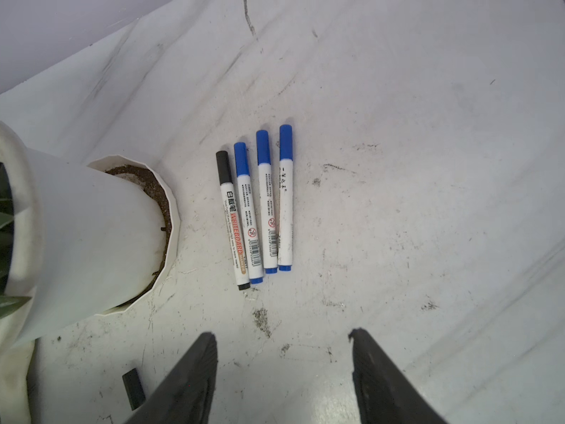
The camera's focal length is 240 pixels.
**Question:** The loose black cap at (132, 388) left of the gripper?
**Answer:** yes

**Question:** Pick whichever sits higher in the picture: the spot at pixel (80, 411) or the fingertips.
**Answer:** In the picture, the fingertips appear higher than the spot at pixel (80, 411).

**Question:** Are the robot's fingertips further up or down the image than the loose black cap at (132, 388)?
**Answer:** The robot's fingertips are further up in the image.

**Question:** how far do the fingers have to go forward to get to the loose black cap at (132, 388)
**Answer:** Still 8.2 centimeters.

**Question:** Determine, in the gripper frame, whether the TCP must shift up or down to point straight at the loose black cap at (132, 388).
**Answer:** It's down.

